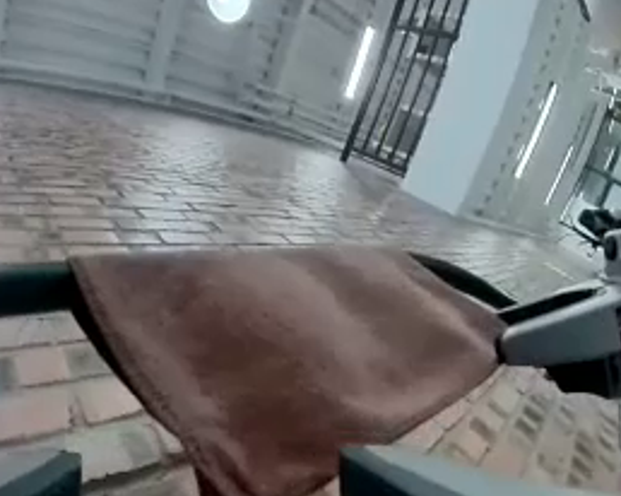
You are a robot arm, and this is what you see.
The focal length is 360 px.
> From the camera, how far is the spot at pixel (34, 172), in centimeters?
I'd estimate 73.1cm.
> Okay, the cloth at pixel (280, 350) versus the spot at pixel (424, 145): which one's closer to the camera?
It looks like the cloth at pixel (280, 350) is nearer.
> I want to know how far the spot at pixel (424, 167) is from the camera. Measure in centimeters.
It's roughly 364.0cm from the lens.
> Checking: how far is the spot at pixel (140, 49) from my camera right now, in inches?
Depth: 147.9in.
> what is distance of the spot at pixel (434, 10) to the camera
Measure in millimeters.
Estimated at 3837mm.
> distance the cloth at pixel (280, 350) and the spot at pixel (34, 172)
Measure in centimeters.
roughly 91.0cm
